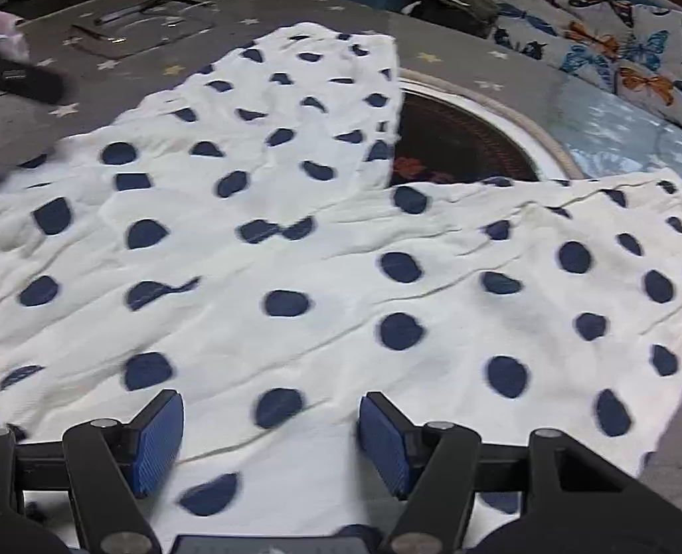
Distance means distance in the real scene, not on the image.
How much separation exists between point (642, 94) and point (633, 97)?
0.151 ft

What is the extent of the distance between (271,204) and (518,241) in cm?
13.5

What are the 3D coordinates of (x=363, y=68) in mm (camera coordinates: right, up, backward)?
(24, 186, -421)

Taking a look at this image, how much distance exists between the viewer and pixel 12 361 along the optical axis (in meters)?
0.174

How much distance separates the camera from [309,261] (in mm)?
231

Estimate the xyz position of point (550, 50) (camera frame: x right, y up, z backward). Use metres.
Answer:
(0.749, 0.775, -1.502)

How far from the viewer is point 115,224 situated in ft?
0.773

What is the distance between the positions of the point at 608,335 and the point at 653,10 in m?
1.825

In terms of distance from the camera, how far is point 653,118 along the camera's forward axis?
1.525ft

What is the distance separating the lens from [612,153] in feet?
1.234

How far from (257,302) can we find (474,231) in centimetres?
12.5

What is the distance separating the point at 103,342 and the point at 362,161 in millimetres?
193

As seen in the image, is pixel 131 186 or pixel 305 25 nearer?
pixel 131 186

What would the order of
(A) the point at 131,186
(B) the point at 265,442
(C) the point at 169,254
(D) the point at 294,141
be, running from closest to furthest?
(B) the point at 265,442 < (C) the point at 169,254 < (A) the point at 131,186 < (D) the point at 294,141

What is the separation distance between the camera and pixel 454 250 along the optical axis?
250 mm

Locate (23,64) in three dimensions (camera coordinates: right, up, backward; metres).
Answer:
(-0.156, 0.110, -0.198)

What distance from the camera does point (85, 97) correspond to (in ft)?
1.177

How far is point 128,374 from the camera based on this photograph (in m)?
0.176

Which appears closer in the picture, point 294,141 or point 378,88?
point 294,141

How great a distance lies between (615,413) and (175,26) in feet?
1.835

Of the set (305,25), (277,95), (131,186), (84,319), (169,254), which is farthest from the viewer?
(305,25)

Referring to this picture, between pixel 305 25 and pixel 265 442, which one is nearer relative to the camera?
pixel 265 442

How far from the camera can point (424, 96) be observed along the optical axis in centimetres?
40.4
